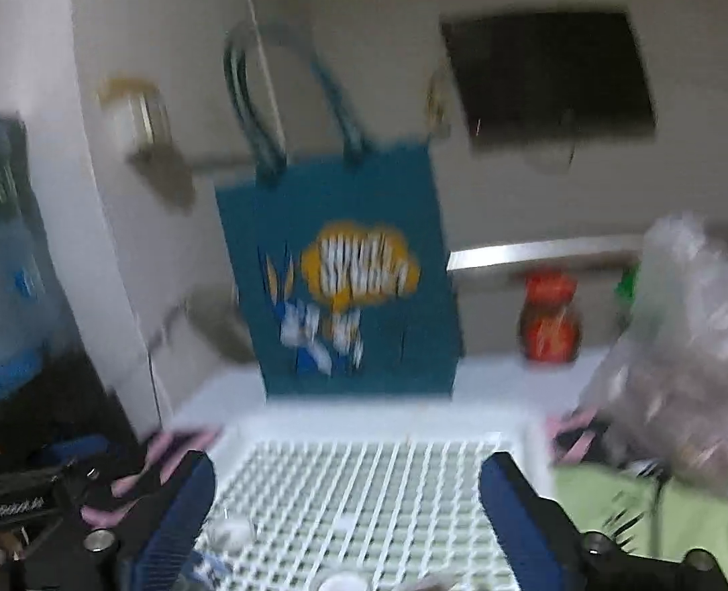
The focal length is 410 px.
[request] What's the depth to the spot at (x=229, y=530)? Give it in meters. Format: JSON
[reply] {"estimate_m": 0.295}
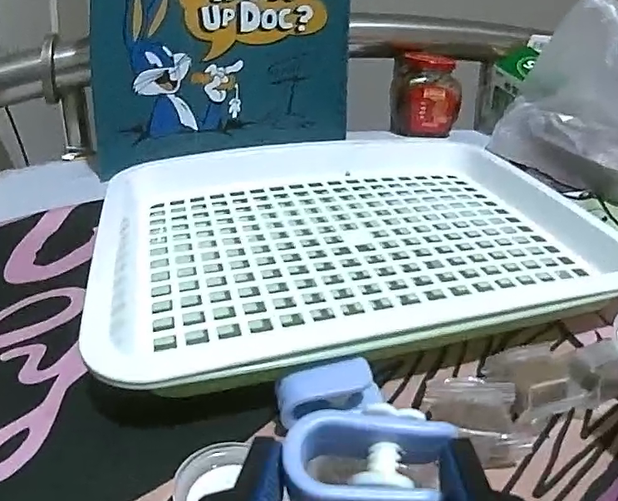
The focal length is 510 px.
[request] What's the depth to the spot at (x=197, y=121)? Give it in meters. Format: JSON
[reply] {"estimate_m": 0.496}
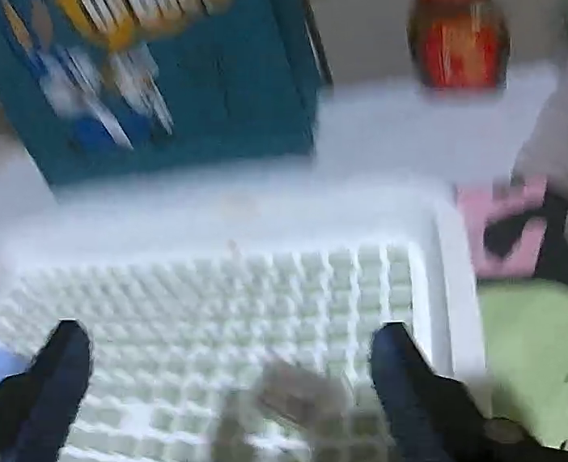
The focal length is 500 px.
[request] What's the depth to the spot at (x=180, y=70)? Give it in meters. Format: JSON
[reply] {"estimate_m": 0.354}
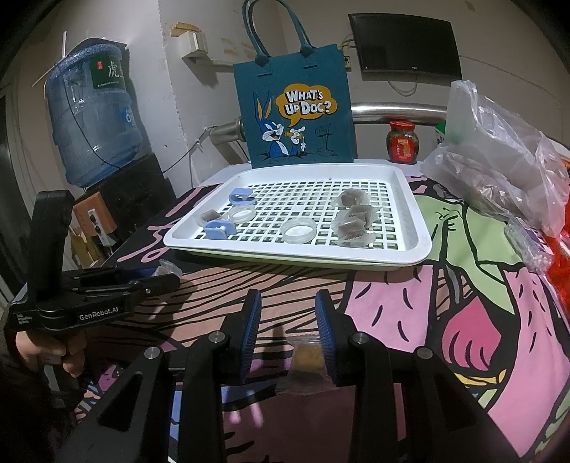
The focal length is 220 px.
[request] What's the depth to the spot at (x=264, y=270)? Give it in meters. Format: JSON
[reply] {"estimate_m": 0.235}
